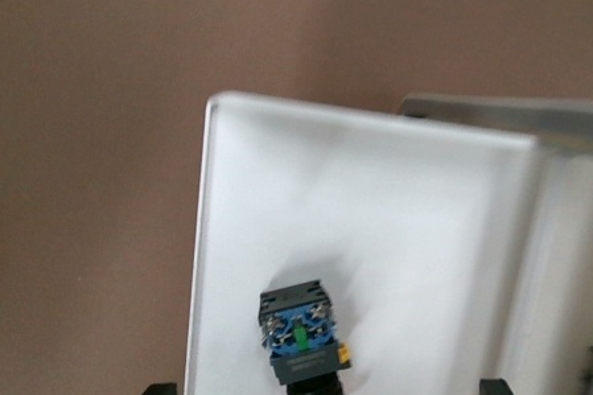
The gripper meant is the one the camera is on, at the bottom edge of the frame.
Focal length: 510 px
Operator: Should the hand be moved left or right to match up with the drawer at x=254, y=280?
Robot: left
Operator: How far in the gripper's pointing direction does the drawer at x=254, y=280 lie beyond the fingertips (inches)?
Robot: 3.7
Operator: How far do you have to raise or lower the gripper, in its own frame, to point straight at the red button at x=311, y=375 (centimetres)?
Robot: 3.0 down
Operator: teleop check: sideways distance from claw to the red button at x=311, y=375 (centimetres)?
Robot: 1.3 to the left
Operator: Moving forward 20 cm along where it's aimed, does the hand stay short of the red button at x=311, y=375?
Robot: no
